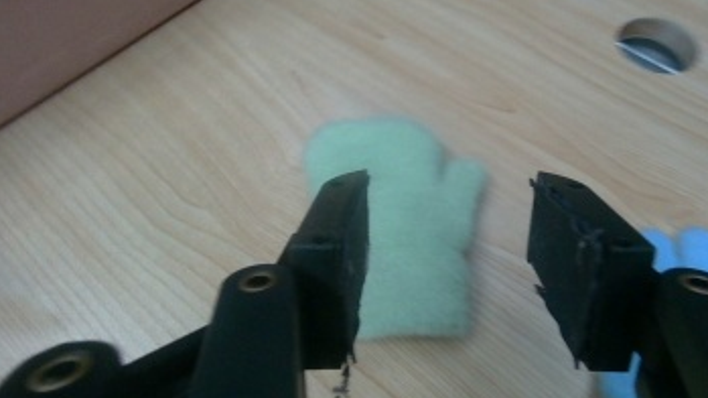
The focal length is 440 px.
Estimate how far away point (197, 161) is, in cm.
24.4
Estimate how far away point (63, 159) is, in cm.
24.6
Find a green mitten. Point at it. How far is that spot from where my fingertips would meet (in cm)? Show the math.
Where the fingertips would meet: pixel (441, 214), depth ~ 11.2 cm
Green mitten: pixel (425, 185), depth ~ 20.9 cm
Forward = object depth - fingertip depth = 20.9 - 11.2 = 9.7 cm
Right of the fingertips ~ 0.0 cm
Down from the fingertips ~ -0.8 cm
Distance = sqrt(forward**2 + right**2 + down**2) = sqrt(9.7**2 + 0.0**2 + (-0.8)**2) = 9.7 cm
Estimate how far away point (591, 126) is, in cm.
24.8
